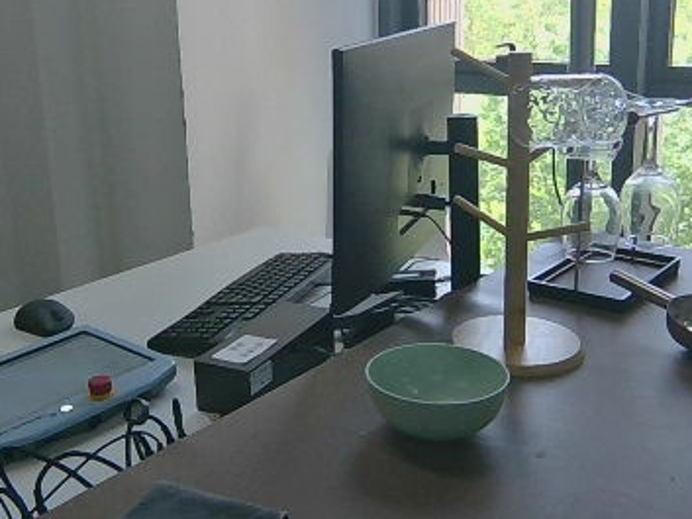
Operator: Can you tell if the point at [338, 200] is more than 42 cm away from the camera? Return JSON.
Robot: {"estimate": true}
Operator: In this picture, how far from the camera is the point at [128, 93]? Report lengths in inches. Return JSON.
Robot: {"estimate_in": 100.1}
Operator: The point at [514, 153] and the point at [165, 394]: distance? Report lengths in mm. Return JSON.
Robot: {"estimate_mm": 541}
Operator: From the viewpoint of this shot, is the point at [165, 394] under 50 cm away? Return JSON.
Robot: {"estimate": false}
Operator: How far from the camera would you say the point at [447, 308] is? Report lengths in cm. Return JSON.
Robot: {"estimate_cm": 117.5}
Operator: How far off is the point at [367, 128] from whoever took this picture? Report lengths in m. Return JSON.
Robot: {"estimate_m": 1.079}
